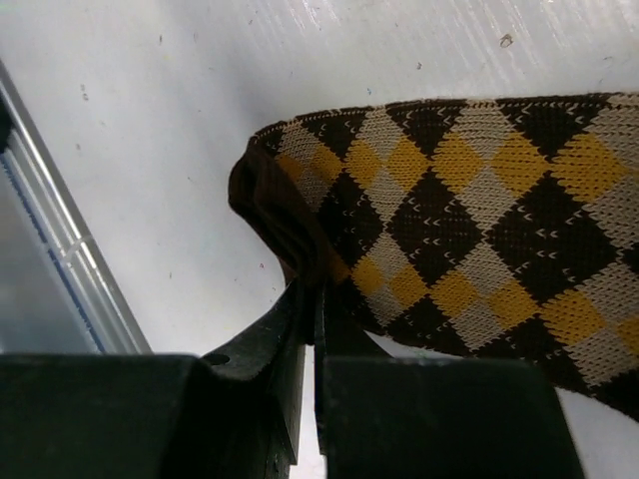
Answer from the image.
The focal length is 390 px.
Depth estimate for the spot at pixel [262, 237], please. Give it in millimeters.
It's roughly 131 mm from the lens.

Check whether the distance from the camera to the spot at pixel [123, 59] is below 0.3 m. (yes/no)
yes

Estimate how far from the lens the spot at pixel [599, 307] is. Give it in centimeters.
It's 9.3 cm away.

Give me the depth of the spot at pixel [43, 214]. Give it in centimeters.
I'd say 31.3 cm.

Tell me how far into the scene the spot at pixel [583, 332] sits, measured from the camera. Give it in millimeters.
Around 97 mm.

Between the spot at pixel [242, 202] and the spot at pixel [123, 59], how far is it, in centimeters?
About 12.4 cm apart.

